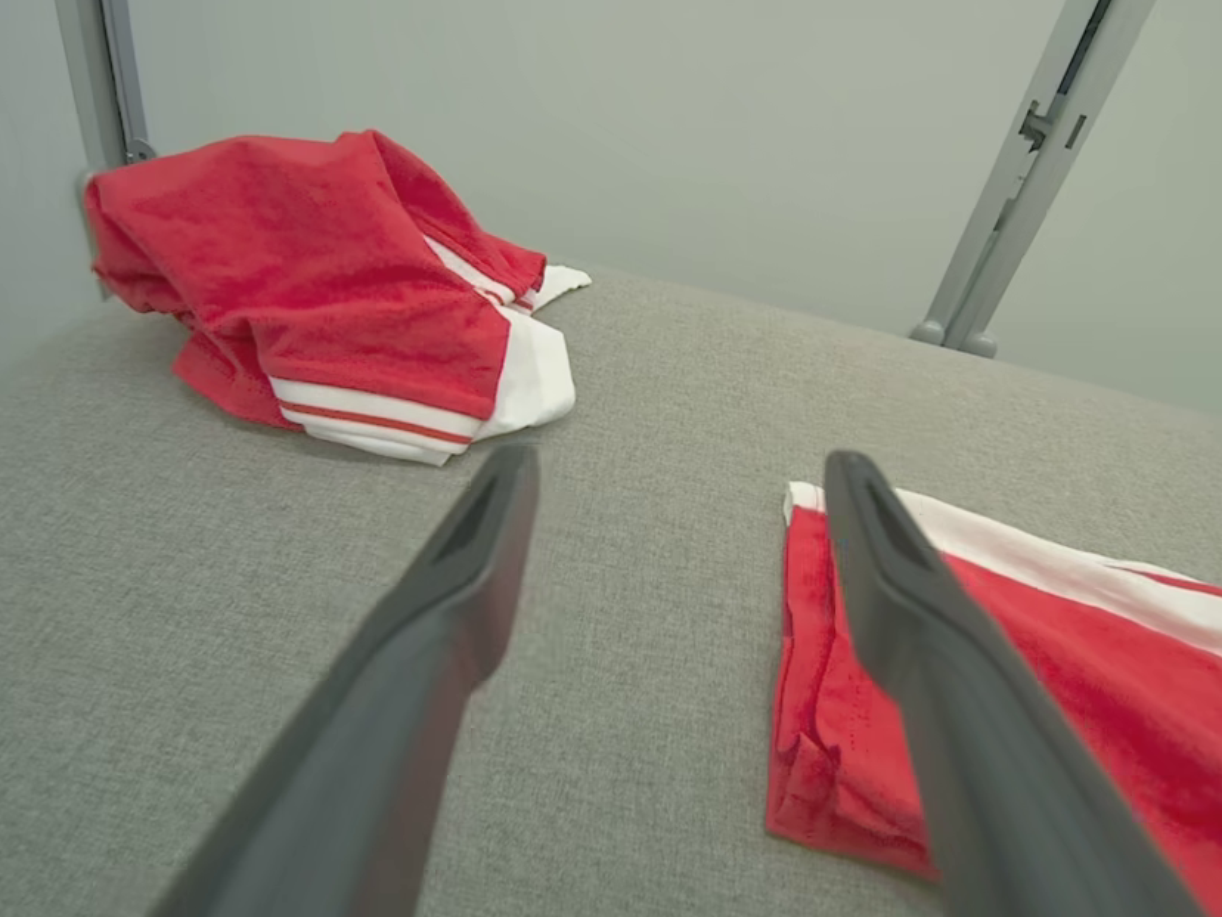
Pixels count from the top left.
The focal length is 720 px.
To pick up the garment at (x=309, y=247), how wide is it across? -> Best guess: 12.2 cm.
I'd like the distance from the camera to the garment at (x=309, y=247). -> Roughly 28.2 cm from the viewpoint.
